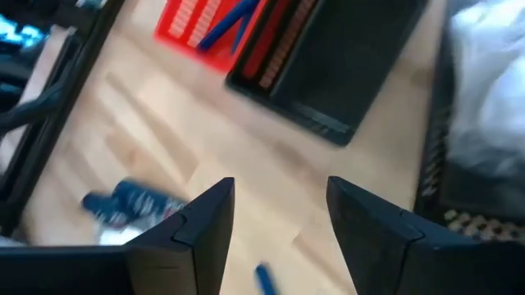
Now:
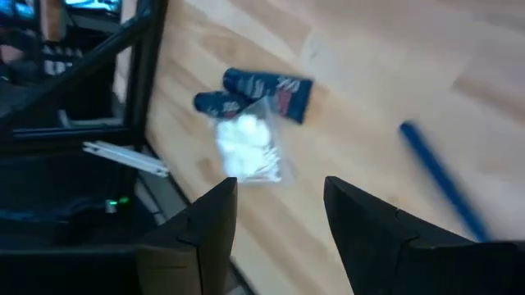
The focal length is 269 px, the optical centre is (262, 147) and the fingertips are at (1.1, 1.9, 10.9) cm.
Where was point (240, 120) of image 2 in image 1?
[125, 232]
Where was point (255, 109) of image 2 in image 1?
[141, 225]
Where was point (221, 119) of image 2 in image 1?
[108, 226]
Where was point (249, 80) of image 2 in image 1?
[140, 196]
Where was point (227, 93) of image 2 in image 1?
[118, 202]
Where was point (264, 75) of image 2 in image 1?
[154, 194]
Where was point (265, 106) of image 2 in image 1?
[151, 224]
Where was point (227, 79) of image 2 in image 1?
[120, 189]
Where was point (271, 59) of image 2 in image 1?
[165, 177]
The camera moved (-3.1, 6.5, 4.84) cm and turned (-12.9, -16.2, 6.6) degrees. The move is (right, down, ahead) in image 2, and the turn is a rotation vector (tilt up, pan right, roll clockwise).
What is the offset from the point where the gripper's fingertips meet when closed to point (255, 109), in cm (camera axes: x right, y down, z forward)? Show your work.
Match in image 1: (141, 225)
Lens distortion: small
Corrected for the turn = (141, 225) rotated by (12.9, 16.2, -6.6) degrees = (232, 166)
Parallax in y = 166 − 109 = 57 px
Pixels from centre = 166 − 147 = 19 px
Depth = (focal length × move down − pixels from centre × move ahead) ÷ parallax = (269 × 6.5 − 19 × 4.84) ÷ 57 = (1748.5 − 91.96) ÷ 57 = 1656.54 ÷ 57 = 29.1 cm
Right of the camera = (x − centre x) × depth ÷ focal length = (255 − 262) × 29.1 ÷ 269 = -0.8 cm
Down from the camera = (y − centre y) × depth ÷ focal length = (109 − 147) × 29.1 ÷ 269 = -4.1 cm
From the fingertips = (right, down, depth) − fingertips = (-0.8, -4.1, 29.1) − (1.1, 1.9, 10.9) = (-1.9, -6.0, 18.2) cm
Would the fingertips close on that exact spot? no
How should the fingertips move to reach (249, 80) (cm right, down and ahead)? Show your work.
Match in image 1: (140, 196)
Lens distortion: small
Corrected for the turn = (140, 196) rotated by (12.9, 16.2, -6.6) degrees = (227, 141)
Parallax in y = 141 − 80 = 61 px
Pixels from centre = 141 − 147 = -6 px
Depth = (focal length × move down − pixels from centre × move ahead) ÷ parallax = (269 × 6.5 − (-6) × 4.84) ÷ 61 = (1748.5 − (-29.04)) ÷ 61 = 1777.54 ÷ 61 = 29.1 cm
Right of the camera = (x − centre x) × depth ÷ focal length = (249 − 262) × 29.1 ÷ 269 = -1.4 cm
Down from the camera = (y − centre y) × depth ÷ focal length = (80 − 147) × 29.1 ÷ 269 = -7.2 cm
From the fingertips = (right, down, depth) − fingertips = (-1.4, -7.2, 29.1) − (1.1, 1.9, 10.9) = (-2.5, -9.1, 18.2) cm
Would the fingertips close on that exact spot? no
